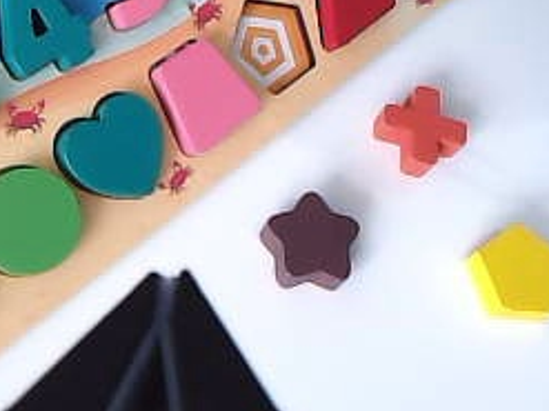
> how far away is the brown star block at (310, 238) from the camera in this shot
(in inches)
13.7in.
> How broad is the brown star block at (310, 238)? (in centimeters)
3.2cm.
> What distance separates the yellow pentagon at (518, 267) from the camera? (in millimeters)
369mm.
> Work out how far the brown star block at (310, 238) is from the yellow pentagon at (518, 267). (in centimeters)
8.2cm.
